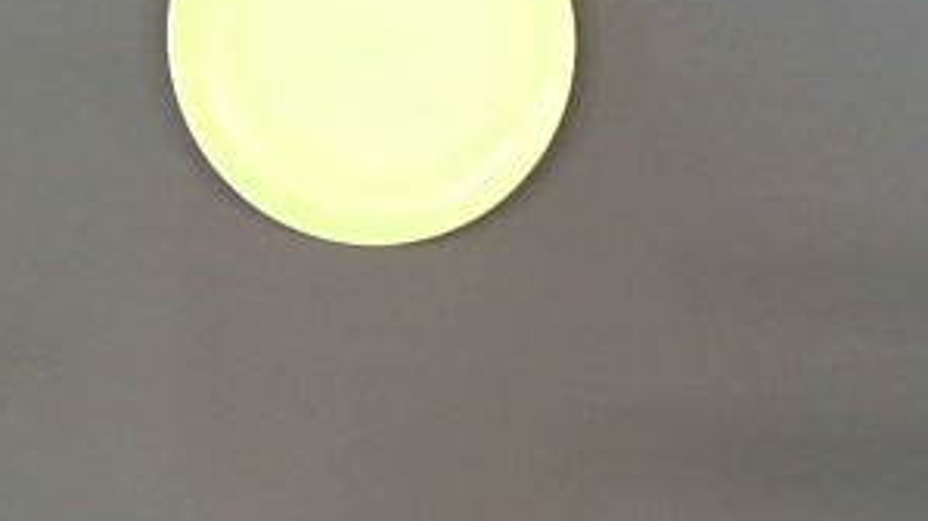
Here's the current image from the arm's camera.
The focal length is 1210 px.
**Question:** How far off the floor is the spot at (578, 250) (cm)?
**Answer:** 0.0

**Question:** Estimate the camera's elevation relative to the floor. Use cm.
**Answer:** 57.4

